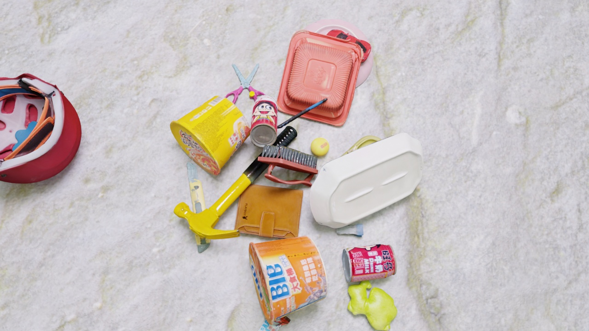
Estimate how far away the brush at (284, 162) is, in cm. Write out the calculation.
Opposite edges: (257, 160), (318, 170)
Actual span parallel to the image plane ~ 12.4 cm
Apparent span = sqrt((318 - 257)**2 + (170 - 160)**2) = 62 px
Focal length ~ 420 px
Distance = focal length * actual span / apparent span = 420 * 12.4 / 62 = 84.0 cm
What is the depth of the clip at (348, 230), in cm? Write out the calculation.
Opposite edges: (335, 230), (363, 230)
Actual span parallel to the image plane ~ 5.6 cm
Apparent span = 363 - 335 = 28 px
Distance = focal length * actual span / apparent span = 420 * 5.6 / 28 = 84.0 cm
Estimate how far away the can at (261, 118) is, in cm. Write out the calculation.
Opposite edges: (263, 95), (263, 147)
Actual span parallel to the image plane ~ 10.7 cm
Apparent span = 147 - 95 = 52 px
Distance = focal length * actual span / apparent span = 420 * 10.7 / 52 = 86.4 cm
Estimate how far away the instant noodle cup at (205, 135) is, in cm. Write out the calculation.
Opposite edges: (170, 122), (219, 172)
Actual span parallel to the image plane ~ 14.1 cm
Apparent span = sqrt((219 - 170)**2 + (172 - 122)**2) = 70 px
Distance = focal length * actual span / apparent span = 420 * 14.1 / 70 = 84.6 cm
